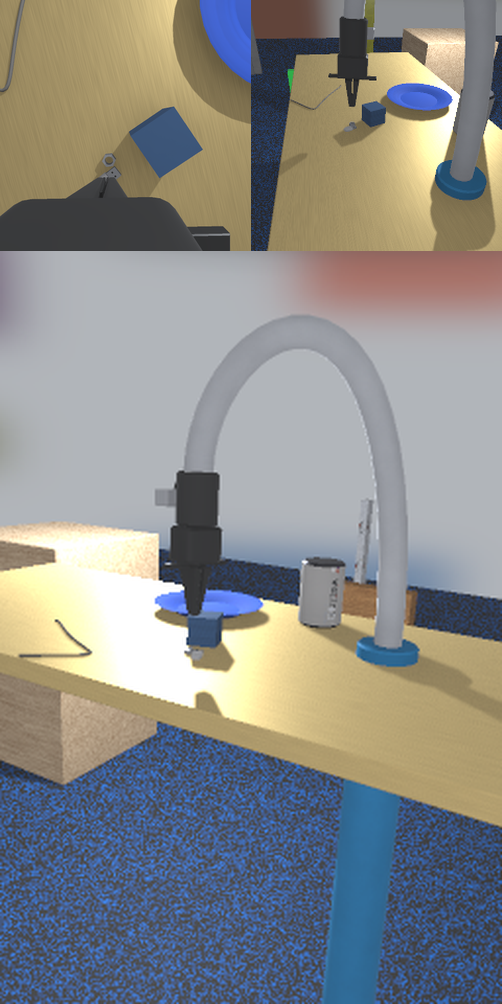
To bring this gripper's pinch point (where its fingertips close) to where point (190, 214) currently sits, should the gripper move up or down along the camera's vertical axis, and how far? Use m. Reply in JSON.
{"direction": "down", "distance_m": 0.052}

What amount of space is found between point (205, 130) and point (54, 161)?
17.0 cm

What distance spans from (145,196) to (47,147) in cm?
12.1

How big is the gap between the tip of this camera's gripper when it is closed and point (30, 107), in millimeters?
124

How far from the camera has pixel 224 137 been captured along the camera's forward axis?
0.665ft

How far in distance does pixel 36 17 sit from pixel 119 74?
107 millimetres

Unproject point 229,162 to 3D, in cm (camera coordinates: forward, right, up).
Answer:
(20.4, 11.3, -4.1)

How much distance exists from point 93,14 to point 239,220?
276mm

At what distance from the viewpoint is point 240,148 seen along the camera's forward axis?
0.668 ft

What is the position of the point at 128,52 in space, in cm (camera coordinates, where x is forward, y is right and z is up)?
(19.6, 0.4, 7.8)

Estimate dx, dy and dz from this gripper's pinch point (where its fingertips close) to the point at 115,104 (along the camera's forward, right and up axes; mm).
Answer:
(55, 5, 70)

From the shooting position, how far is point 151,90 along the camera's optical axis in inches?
7.83

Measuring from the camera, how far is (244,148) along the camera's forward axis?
0.204 m

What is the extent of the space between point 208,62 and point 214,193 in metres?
0.142

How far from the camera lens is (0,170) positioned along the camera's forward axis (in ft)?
0.660

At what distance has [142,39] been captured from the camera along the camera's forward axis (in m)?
0.196

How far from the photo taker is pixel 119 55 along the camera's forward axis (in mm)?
196

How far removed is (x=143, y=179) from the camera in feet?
0.669

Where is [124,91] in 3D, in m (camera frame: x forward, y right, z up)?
(0.199, -0.001, 0.037)

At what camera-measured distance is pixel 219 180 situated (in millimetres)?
205

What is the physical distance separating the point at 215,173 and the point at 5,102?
244mm

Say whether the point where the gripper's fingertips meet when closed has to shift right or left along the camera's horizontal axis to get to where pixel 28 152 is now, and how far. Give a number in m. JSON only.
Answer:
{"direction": "left", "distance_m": 0.094}
